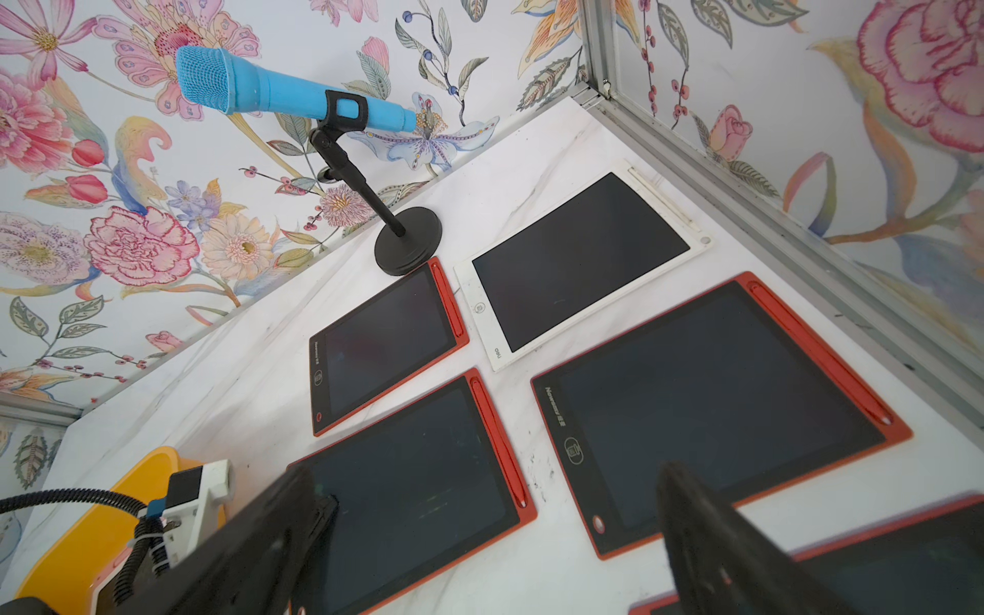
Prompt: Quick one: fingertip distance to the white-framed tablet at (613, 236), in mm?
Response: Straight-line range from the fingertips to the white-framed tablet at (613, 236): 350 mm.

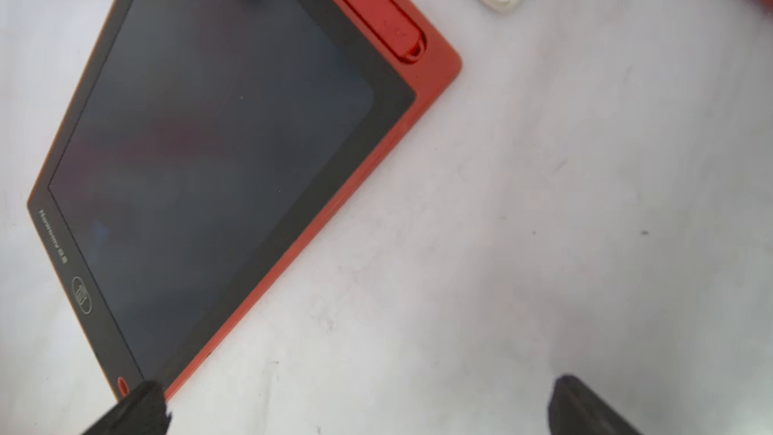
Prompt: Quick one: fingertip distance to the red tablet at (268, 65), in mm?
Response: Straight-line range from the fingertips to the red tablet at (268, 65): 109 mm.

